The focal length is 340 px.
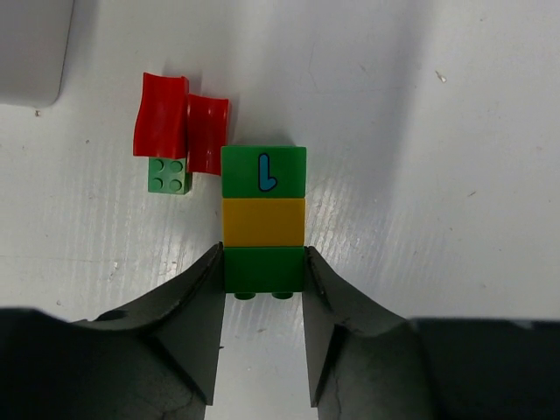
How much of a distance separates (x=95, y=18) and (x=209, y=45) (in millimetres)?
47

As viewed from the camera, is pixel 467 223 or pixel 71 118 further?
pixel 467 223

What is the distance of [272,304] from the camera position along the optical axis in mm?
172

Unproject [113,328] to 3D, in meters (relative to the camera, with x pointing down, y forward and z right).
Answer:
(0.021, 0.061, -0.030)

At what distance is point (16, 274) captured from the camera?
159 millimetres

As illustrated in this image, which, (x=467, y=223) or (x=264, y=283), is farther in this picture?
(x=467, y=223)

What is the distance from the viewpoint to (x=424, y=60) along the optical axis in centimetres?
15.3

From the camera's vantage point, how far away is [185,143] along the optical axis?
0.140 m

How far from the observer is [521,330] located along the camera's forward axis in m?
0.033

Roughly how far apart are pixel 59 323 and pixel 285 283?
103 mm

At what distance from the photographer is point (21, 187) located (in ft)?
0.498

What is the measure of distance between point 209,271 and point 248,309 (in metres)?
0.068

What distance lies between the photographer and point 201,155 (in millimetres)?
144

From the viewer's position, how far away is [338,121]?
0.512 ft

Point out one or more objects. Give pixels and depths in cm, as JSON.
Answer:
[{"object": "small green brick", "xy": [170, 176], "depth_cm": 14.4}, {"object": "tray", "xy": [31, 52], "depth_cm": 12.1}]

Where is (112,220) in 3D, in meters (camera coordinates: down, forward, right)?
(0.004, 0.158, -0.077)

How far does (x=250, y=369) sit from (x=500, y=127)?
0.173 meters
